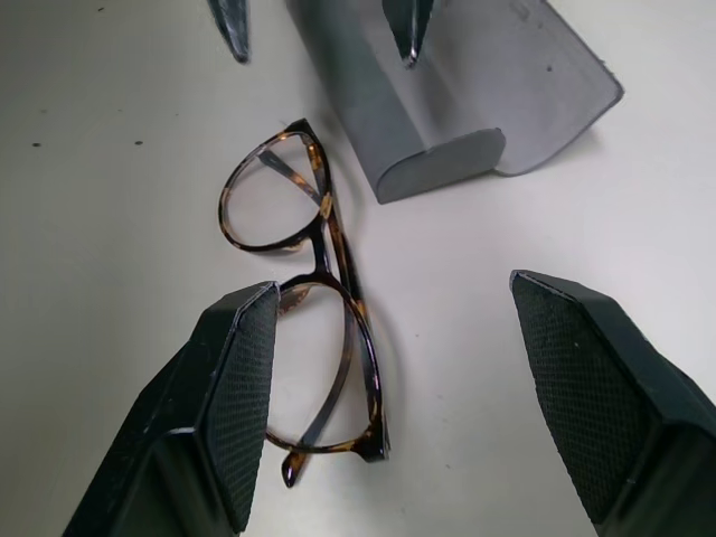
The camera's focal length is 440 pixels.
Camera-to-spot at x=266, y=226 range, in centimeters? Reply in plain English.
I'd estimate 17.2 centimeters.
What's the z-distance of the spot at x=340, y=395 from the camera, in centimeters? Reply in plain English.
Approximately 14.4 centimeters.
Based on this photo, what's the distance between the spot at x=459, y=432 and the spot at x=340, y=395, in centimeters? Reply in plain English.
That's roughly 4.0 centimeters.
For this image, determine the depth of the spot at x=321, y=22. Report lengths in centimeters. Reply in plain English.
Depth: 19.3 centimeters.
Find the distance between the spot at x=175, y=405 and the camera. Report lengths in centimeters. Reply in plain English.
Depth: 6.1 centimeters.
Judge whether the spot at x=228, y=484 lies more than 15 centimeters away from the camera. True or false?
false
